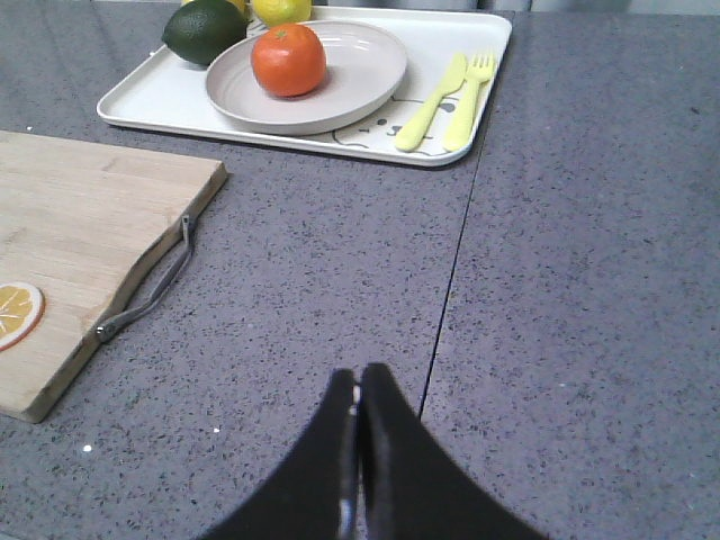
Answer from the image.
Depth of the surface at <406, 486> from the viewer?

about 7.1 cm

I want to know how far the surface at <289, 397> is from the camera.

about 32.5 cm

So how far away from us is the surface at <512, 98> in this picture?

about 52.3 cm

